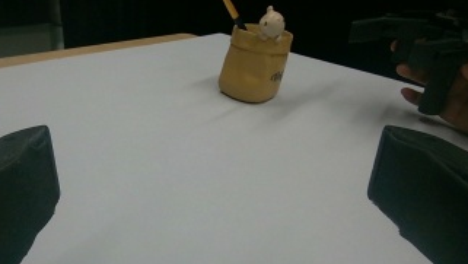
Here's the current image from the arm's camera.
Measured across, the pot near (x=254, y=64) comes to 71 mm.
